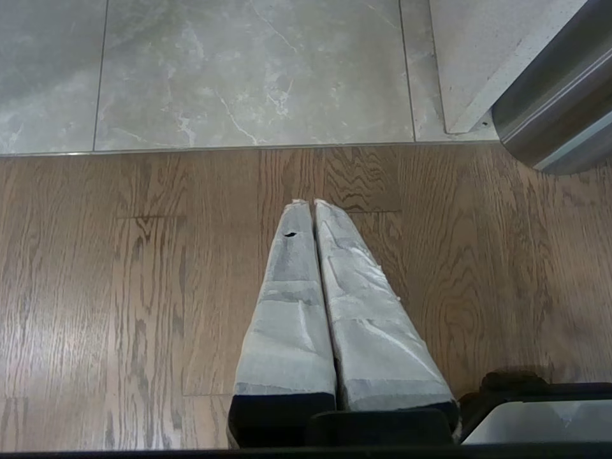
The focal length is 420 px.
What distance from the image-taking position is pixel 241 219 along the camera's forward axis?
74.7 cm

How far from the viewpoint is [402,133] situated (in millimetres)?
809

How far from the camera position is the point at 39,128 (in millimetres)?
766

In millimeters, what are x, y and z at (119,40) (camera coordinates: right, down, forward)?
(-384, -388, 827)

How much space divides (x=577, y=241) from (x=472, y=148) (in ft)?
0.809

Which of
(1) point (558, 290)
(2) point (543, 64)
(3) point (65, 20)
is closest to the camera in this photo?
(2) point (543, 64)

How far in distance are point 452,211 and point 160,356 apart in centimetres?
57.5

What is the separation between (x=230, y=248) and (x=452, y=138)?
0.470 meters

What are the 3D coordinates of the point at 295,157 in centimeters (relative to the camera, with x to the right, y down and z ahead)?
(-2.3, -13.5, 78.4)

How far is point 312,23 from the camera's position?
2.829ft

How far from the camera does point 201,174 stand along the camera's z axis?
0.763 meters

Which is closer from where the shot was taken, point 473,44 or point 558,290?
point 473,44

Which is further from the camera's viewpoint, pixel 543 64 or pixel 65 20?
pixel 65 20

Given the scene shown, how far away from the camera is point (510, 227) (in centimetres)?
77.6

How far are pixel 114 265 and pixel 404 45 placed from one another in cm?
70.8

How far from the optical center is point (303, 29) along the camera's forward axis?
2.813ft

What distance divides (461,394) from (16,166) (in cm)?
89.3

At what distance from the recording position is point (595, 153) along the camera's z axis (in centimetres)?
72.7

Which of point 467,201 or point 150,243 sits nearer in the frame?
point 150,243

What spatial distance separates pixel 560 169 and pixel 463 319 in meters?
0.325

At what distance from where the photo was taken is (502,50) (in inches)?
23.92

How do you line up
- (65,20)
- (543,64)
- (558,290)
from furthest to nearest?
(65,20) > (558,290) > (543,64)

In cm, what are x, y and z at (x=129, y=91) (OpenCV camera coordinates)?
(-35.2, -27.3, 79.8)
